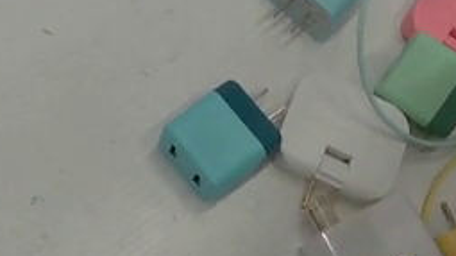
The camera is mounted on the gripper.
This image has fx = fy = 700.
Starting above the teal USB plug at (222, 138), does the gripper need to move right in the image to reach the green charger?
yes
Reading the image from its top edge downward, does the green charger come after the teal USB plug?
no
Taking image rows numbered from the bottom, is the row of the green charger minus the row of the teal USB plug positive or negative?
positive
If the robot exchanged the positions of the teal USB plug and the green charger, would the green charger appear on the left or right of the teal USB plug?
left
